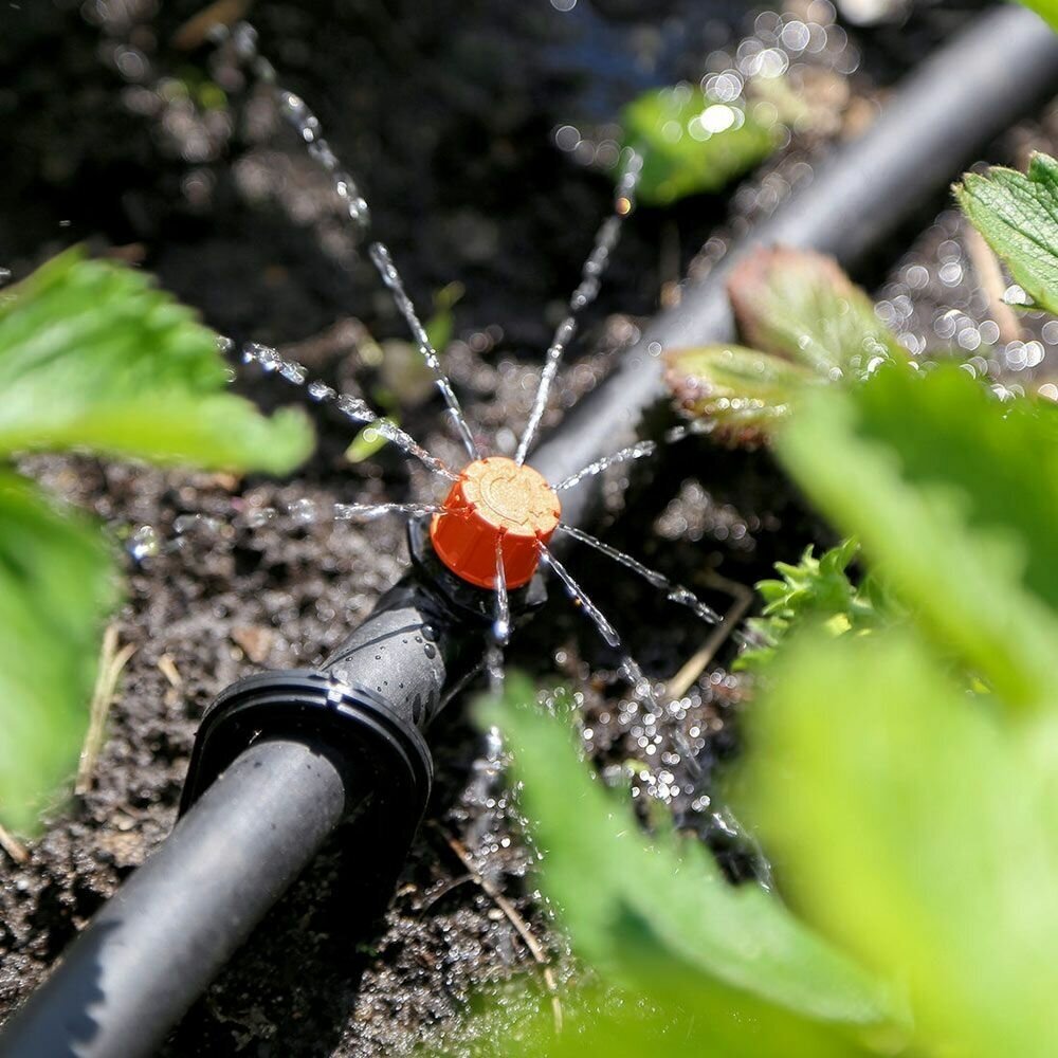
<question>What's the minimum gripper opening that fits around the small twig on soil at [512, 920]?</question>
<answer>0.2 centimeters</answer>
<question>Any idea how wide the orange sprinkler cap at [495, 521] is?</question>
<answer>1.7 centimeters</answer>
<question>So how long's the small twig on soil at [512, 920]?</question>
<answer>3.4 centimeters</answer>
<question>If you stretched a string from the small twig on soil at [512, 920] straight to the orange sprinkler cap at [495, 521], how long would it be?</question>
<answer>6.1 centimeters</answer>
